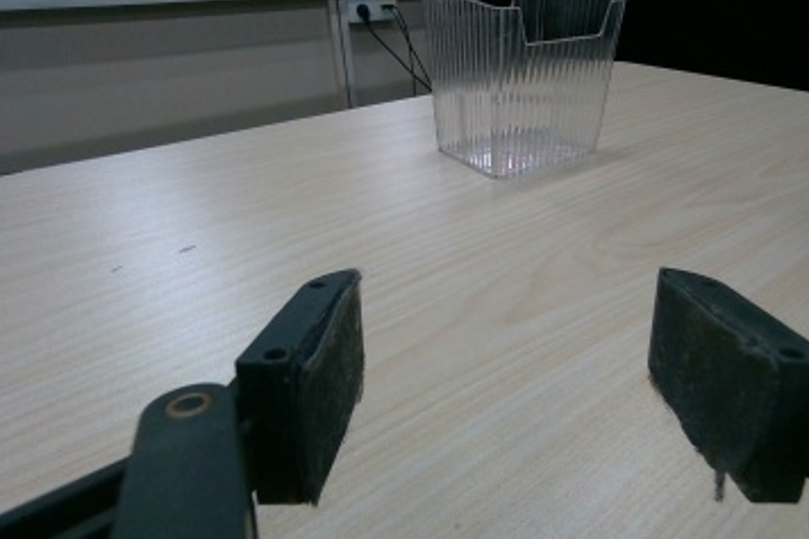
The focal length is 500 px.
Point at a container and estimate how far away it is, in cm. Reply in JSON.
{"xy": [523, 44], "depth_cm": 29.0}
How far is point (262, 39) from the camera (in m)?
1.42
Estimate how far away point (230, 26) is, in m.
1.35
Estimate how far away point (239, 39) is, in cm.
138.1
